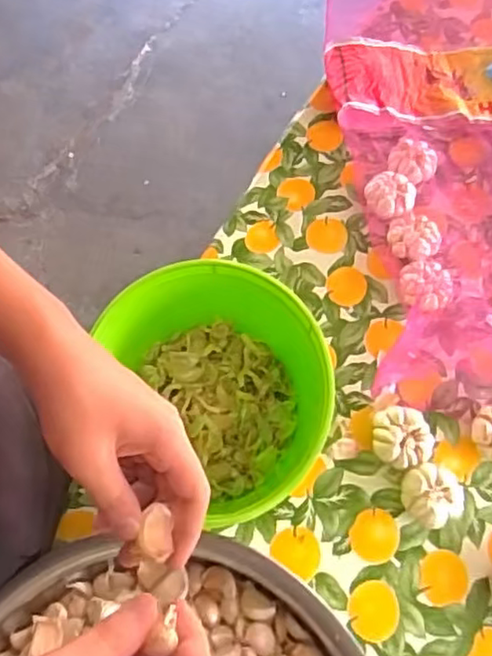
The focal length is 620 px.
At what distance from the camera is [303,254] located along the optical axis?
728mm

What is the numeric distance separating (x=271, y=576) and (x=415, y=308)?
32.1cm

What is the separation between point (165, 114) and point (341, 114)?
95.8 centimetres

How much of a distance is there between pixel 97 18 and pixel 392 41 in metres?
1.119

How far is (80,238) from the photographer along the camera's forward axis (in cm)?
153.7

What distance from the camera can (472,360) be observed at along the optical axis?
2.288ft

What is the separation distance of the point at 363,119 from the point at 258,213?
189 millimetres

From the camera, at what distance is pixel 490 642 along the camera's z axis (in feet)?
2.081

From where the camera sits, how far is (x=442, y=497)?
634 millimetres

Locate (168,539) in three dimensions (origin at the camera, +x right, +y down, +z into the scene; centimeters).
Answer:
(-4.9, 12.8, 42.0)

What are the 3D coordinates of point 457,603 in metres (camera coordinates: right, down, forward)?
(0.197, 0.248, 0.642)

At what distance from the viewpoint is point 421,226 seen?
0.709 metres

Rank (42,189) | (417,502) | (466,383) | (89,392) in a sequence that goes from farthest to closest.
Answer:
(42,189) > (466,383) > (417,502) > (89,392)

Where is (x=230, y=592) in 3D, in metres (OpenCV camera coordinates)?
(-0.013, 0.212, 0.564)

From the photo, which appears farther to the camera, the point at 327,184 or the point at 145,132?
the point at 145,132

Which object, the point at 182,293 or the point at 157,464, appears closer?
the point at 157,464

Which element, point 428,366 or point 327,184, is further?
point 327,184

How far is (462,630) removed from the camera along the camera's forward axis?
0.637 m

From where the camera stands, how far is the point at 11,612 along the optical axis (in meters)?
0.547

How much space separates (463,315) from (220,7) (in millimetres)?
1366

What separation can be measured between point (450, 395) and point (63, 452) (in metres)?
0.444

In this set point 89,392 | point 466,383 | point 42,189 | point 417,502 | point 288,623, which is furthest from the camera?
point 42,189

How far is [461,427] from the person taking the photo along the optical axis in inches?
26.89
